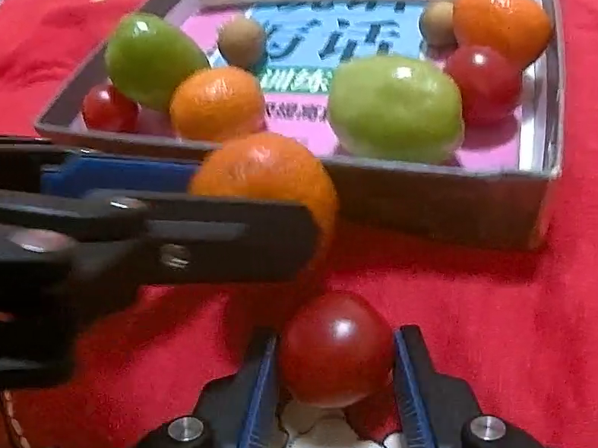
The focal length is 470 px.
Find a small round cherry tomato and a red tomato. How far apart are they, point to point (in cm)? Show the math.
Small round cherry tomato: pixel (109, 111), depth ≈ 19.8 cm
Red tomato: pixel (337, 347), depth ≈ 10.9 cm
Offset across the image ≈ 13.6 cm
Depth offset = 19.8 − 10.9 = 8.9 cm
Total distance = √(offset across the image² + depth offset²) = √(13.6² + 8.9²) = 16.3 cm
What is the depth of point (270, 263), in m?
0.111
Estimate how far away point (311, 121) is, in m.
0.195
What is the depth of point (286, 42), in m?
0.236
